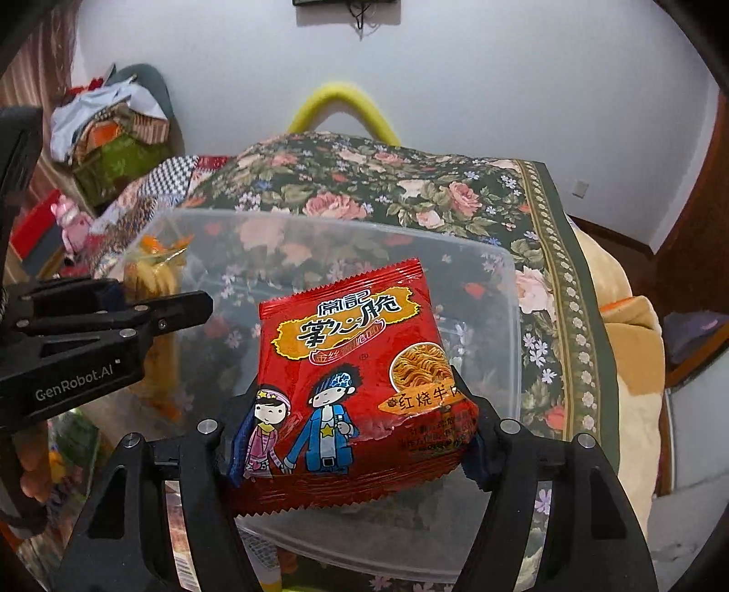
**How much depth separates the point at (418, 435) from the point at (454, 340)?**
About 11.6 cm

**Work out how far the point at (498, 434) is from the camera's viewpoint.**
About 7.1 cm

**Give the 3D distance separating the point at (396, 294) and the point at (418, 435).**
About 5.6 cm

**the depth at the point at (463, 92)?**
About 85.1 cm

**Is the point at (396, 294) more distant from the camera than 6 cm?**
Yes

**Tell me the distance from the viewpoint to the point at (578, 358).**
About 16.8 cm

